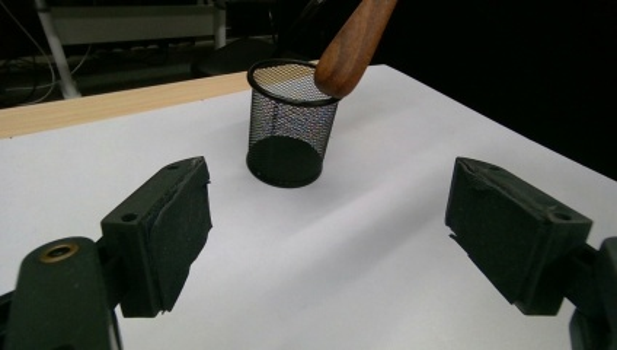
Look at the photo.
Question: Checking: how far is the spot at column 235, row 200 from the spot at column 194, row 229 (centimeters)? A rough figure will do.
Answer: 21 centimeters

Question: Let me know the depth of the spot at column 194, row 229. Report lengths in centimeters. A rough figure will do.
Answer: 9 centimeters

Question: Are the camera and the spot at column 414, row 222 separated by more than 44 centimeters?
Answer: No

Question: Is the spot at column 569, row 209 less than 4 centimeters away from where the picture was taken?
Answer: No

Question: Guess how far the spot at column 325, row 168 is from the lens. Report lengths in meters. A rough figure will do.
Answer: 0.36 meters

